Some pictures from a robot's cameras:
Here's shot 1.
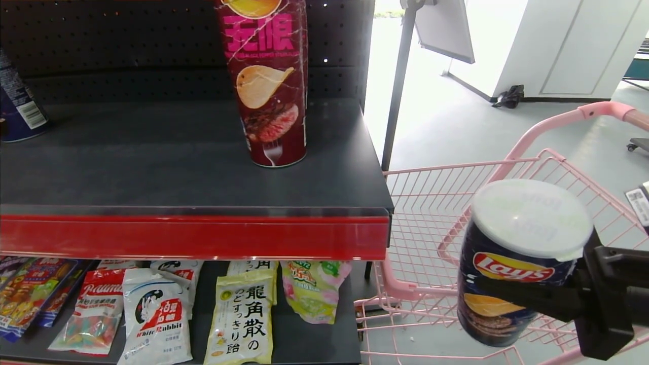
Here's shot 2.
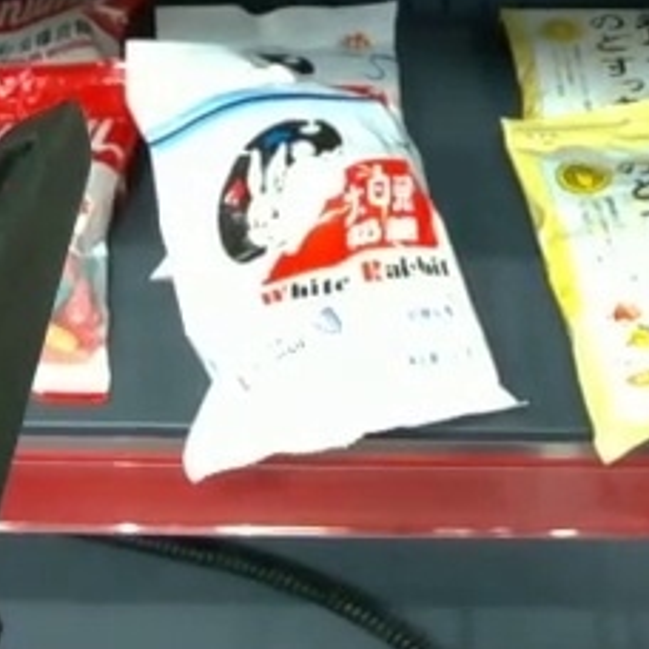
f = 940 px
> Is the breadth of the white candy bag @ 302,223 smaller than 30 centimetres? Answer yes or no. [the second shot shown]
Yes
